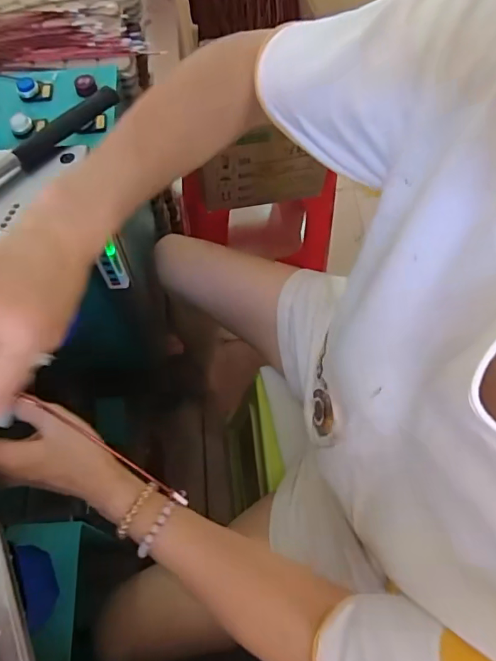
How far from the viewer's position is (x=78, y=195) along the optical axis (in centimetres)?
28.7

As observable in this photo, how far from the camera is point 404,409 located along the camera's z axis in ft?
1.130

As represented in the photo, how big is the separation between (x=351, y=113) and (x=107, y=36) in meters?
0.569

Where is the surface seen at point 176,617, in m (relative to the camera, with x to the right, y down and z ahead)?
(-0.089, 0.353, 0.549)

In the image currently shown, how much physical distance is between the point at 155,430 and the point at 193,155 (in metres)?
0.852

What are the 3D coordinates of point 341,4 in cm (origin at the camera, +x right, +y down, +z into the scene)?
(14.7, -52.6, 74.9)

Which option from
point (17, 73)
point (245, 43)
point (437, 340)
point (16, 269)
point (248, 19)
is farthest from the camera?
point (248, 19)

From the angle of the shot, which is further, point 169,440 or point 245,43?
point 169,440

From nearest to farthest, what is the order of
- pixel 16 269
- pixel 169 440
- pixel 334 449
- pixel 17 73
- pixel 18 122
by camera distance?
pixel 16 269 → pixel 334 449 → pixel 18 122 → pixel 17 73 → pixel 169 440

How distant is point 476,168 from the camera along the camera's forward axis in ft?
0.818

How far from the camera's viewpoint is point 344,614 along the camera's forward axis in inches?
12.08

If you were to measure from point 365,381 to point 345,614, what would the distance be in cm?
17.5

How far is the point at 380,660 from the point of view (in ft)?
0.896

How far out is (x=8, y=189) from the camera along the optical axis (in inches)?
17.36

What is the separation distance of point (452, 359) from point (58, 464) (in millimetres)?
304

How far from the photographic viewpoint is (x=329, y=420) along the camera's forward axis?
464mm

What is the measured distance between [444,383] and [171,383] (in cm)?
88.9

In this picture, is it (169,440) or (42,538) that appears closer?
(42,538)

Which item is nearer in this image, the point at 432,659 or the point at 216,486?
the point at 432,659

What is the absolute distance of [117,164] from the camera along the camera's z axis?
1.020ft

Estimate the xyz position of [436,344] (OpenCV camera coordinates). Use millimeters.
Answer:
(119, 9, 301)

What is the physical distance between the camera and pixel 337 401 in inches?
17.55

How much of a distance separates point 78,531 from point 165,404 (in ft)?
2.065
